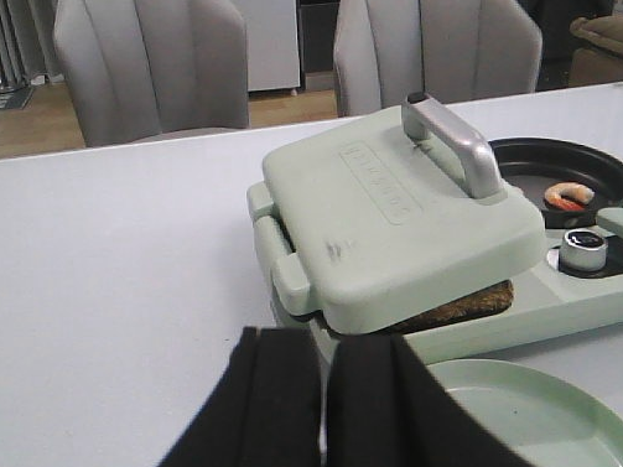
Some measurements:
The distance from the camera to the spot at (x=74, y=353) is 50.6 centimetres.
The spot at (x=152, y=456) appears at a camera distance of 41.3 centimetres.
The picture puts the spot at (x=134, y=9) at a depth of 162.9 centimetres.
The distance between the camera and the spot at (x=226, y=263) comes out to 61.1 centimetres.
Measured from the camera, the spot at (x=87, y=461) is 41.2 centimetres away.
